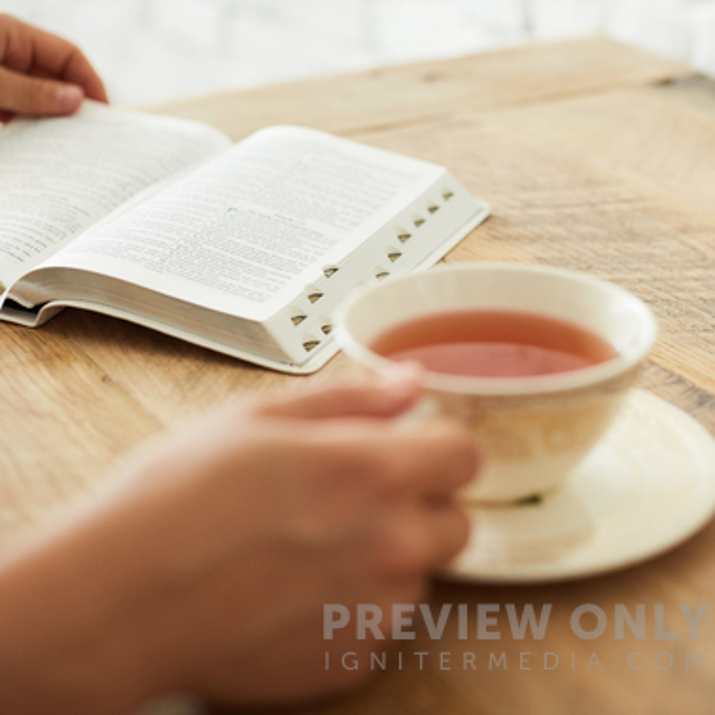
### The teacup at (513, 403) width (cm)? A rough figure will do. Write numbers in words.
Nine centimetres

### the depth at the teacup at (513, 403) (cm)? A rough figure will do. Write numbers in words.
Forty-six centimetres

